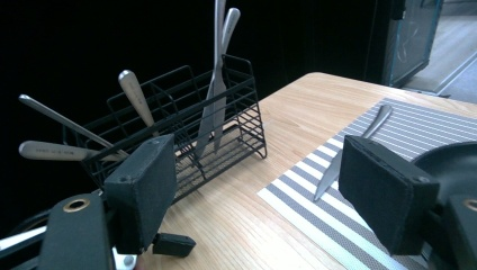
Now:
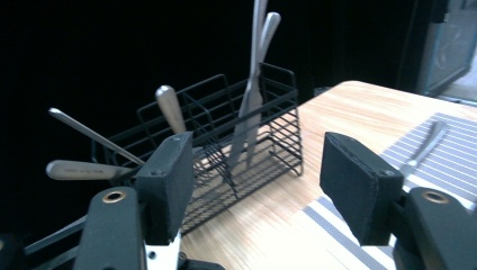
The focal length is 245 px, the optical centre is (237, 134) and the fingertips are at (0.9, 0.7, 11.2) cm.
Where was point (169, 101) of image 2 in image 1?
[131, 85]
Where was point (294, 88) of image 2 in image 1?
[251, 76]
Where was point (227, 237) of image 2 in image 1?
[197, 215]
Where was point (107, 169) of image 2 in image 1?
[78, 151]
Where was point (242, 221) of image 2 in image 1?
[211, 200]
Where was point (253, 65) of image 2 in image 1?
[216, 57]
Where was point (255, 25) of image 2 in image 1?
[216, 19]
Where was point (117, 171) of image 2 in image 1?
[88, 153]
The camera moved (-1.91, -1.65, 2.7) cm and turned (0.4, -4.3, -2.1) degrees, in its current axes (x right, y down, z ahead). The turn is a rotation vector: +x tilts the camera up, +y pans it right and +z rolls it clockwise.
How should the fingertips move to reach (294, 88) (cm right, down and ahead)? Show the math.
In image 1: (251, 76)
Lens distortion: small
With the camera's turn undone = (251, 76) rotated by (-0.4, 4.3, 2.1) degrees = (272, 78)
Shift in x = 272 - 294 = -22 px
Pixels from centre = 272 - 237 = 35 px
Depth = (focal length × move right - pixels from centre × move ahead) / shift = (245 × (-1.91) - 35 × 2.7) / (-22) = (-467.95 - 94.5) / (-22) = -562.45 / (-22) = 25.6 cm
Right of the camera = (x - centre x) × depth / focal length = (294 - 237) × 25.6 / 245 = 6.0 cm
Down from the camera = (y - centre y) × depth / focal length = (88 - 134) × 25.6 / 245 = -4.8 cm
From the fingertips = (right, down, depth) - fingertips = (6.0, -4.8, 25.6) - (0.9, 0.7, 11.2) = (5.1, -5.5, 14.4) cm
Would the fingertips close on that exact spot? no
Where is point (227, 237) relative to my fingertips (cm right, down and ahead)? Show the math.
In image 1: (197, 215)
Lens distortion: small
With the camera's turn undone = (197, 215) rotated by (-0.4, 4.3, 2.1) degrees = (213, 215)
Shift in y = 215 - 237 = -22 px
Pixels from centre = 215 - 134 = 81 px
Depth = (focal length × move down - pixels from centre × move ahead) / shift = (245 × (-1.65) - 81 × 2.7) / (-22) = (-404.25 - 218.7) / (-22) = -622.95 / (-22) = 28.3 cm
Right of the camera = (x - centre x) × depth / focal length = (227 - 237) × 28.3 / 245 = -1.2 cm
Down from the camera = (y - centre y) × depth / focal length = (237 - 134) × 28.3 / 245 = 11.9 cm
From the fingertips = (right, down, depth) - fingertips = (-1.2, 11.9, 28.3) - (0.9, 0.7, 11.2) = (-2.1, 11.2, 17.1) cm
Would the fingertips close on that exact spot? no
